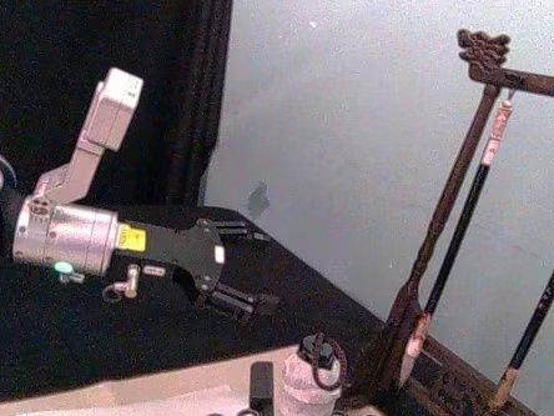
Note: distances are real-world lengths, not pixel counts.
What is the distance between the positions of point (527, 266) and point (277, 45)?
0.580 metres

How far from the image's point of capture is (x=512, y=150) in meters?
0.551

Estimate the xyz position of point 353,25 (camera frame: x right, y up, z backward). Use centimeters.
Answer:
(11.5, 27.4, -74.6)

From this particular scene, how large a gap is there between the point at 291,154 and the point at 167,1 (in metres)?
0.418

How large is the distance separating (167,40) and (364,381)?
803mm

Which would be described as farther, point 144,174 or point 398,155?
point 144,174

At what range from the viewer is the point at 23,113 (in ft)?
3.051

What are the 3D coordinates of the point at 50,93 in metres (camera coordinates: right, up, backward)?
(-0.437, 0.222, -0.941)

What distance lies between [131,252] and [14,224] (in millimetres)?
94

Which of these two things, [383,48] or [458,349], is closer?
[458,349]

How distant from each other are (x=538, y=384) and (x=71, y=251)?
491 mm

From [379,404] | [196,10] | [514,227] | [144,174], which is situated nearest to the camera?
[379,404]

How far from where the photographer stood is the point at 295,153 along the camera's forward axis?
34.08 inches

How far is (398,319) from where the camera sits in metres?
0.460

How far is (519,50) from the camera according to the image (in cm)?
54.2

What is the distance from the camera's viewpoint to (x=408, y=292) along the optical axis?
1.496 ft

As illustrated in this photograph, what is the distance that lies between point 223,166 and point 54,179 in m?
0.690

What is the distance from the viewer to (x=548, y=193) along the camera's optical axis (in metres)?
0.520

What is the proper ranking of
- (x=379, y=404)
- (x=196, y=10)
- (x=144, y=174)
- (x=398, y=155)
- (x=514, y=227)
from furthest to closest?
(x=144, y=174), (x=196, y=10), (x=398, y=155), (x=514, y=227), (x=379, y=404)

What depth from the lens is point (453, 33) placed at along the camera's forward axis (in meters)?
0.609

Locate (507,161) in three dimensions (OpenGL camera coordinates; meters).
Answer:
(0.259, 0.052, -0.557)

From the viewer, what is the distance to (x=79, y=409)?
38.5cm

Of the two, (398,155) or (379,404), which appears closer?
(379,404)
